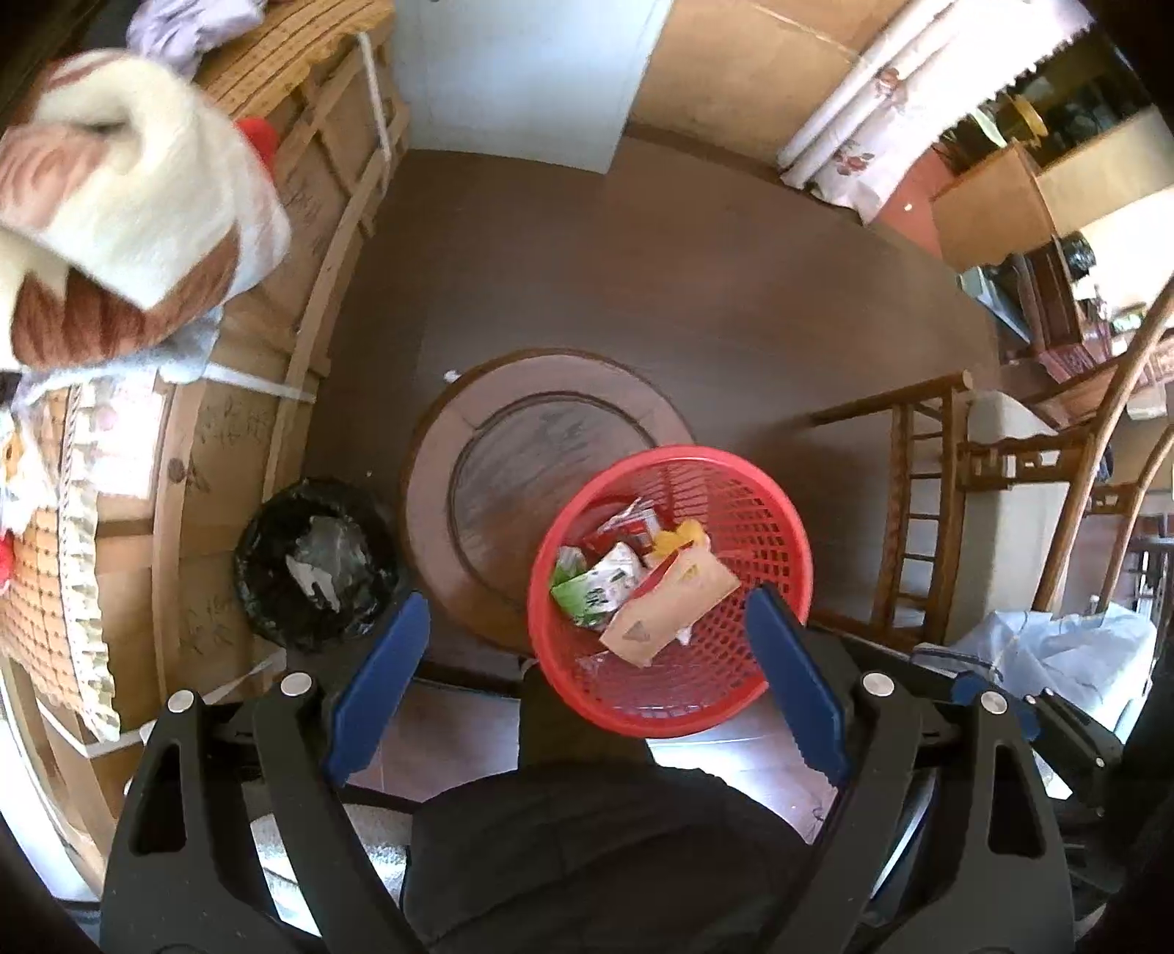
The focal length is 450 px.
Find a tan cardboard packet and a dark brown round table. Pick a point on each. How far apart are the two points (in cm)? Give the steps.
Tan cardboard packet: pixel (672, 599), depth: about 36.7 cm
Dark brown round table: pixel (521, 477), depth: about 45.9 cm
Gap in the image plane: about 17.3 cm
Depth gap = 45.9 - 36.7 = 9.2 cm
Total distance = sqrt(gap in the image plane^2 + depth gap^2) = sqrt(17.3^2 + 9.2^2) = 19.6 cm
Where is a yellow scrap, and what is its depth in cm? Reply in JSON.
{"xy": [679, 536], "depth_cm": 39.3}
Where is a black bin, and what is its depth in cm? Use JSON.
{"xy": [316, 562], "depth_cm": 64.6}
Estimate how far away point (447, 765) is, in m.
0.795
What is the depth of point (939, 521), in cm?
56.7
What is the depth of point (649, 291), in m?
0.940
